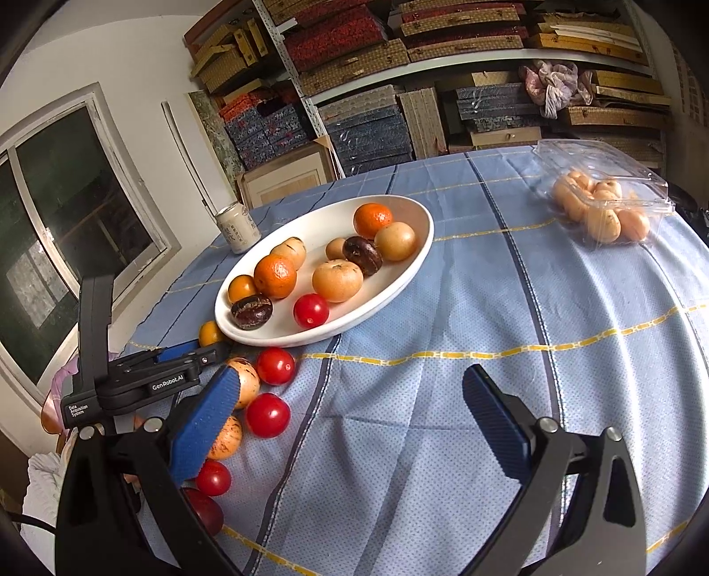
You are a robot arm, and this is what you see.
the spot at [138, 251] range from camera: 113cm
the spot at [321, 71] camera depth: 97cm
the spot at [453, 392] range from camera: 15cm
farther from camera (the spot at [216, 305] vs the spot at [285, 115]): the spot at [285, 115]
estimated depth of the spot at [409, 338]: 20cm
the spot at [194, 110] camera range: 117cm
point-to-point distance the spot at [216, 305]–the spot at [321, 71]: 126cm
